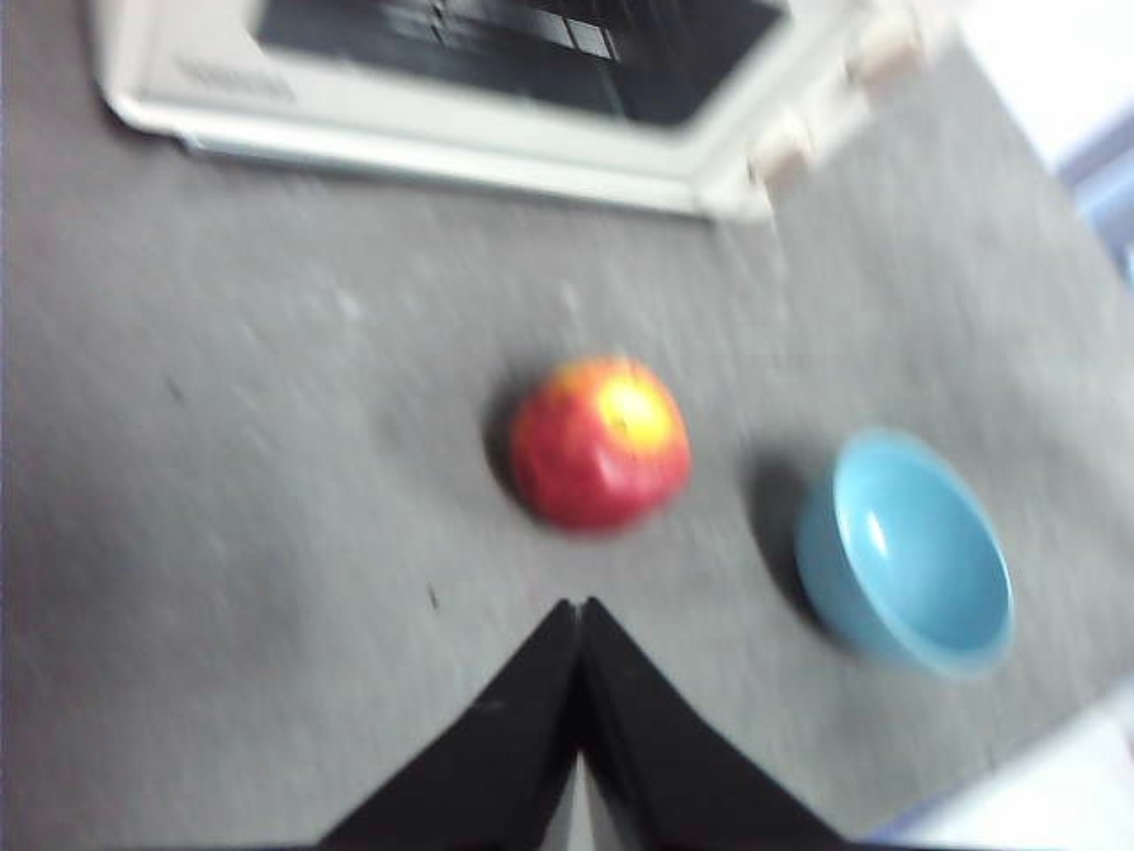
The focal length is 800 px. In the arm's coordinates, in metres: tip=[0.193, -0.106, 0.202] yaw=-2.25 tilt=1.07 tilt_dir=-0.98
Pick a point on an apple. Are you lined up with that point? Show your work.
Apple: pixel (601, 442)
Going straight down, the gripper lands at: (301, 836)
Gap right in the image ≈ 0.076 m
Gap up in the image ≈ 0.137 m
Image right, in the arm's axes = (cos(yaw), sin(yaw)) = (cos(-2.25), sin(-2.25)) = (-0.628, -0.778)
Image up, in the arm's axes = (-sin(yaw), cos(yaw)) = (0.778, -0.628)
Move = gap right × image right + gap up × image up = 0.076 × (-0.628, -0.778) + 0.137 × (0.778, -0.628) = (0.059, -0.145) m
Target = tip + move = (0.193, -0.106) + (0.059, -0.145) = (0.252, -0.251) m
Distance to move = √(0.059² + (-0.145)²) = 0.157 m
Lined up (within 0.02 m)? 0.157 ≥ 0.02, so no
